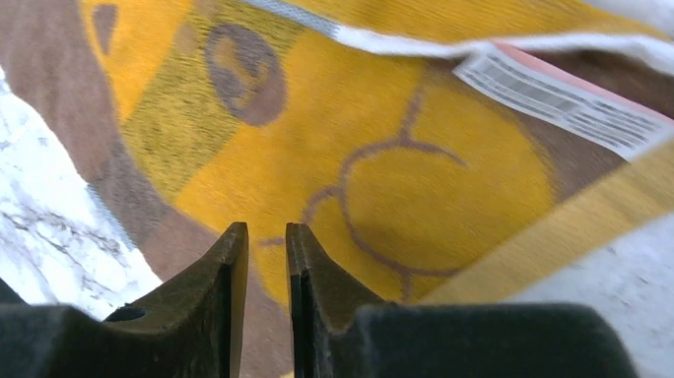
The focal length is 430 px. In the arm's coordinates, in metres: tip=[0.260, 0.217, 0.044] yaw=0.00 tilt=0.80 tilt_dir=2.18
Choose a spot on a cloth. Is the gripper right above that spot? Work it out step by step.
Cloth: at (228, 66)
Going straight down, the gripper lands at: (309, 206)
Offset right in the picture ~ -0.038 m
Offset up in the picture ~ 0.056 m
Picture right, in the arm's axes = (cos(yaw), sin(yaw)) = (cos(0.00), sin(0.00)) = (1.000, 0.000)
Picture up, in the arm's axes = (-sin(yaw), cos(yaw)) = (0.000, 1.000)
Move = offset right * picture right + offset up * picture up = -0.038 * (1.000, 0.000) + 0.056 * (0.000, 1.000) = (-0.038, 0.056) m
Target = tip + move = (0.260, 0.217) + (-0.038, 0.056) = (0.222, 0.273) m
Length of the move = sqrt((-0.038)**2 + 0.056**2) = 0.068 m
Lined up (within 0.02 m)? 0.068 >= 0.02, so no
